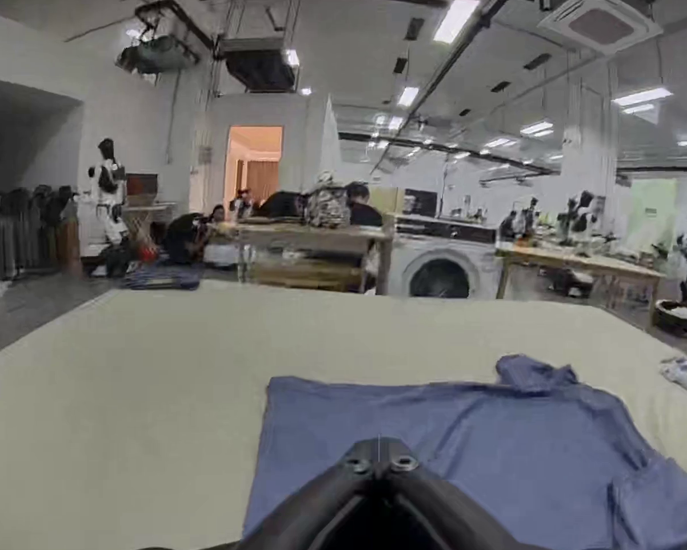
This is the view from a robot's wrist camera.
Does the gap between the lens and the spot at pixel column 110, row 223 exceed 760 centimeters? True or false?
False
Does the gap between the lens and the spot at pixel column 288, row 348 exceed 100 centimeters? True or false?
False
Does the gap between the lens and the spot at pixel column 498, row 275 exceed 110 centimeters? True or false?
True
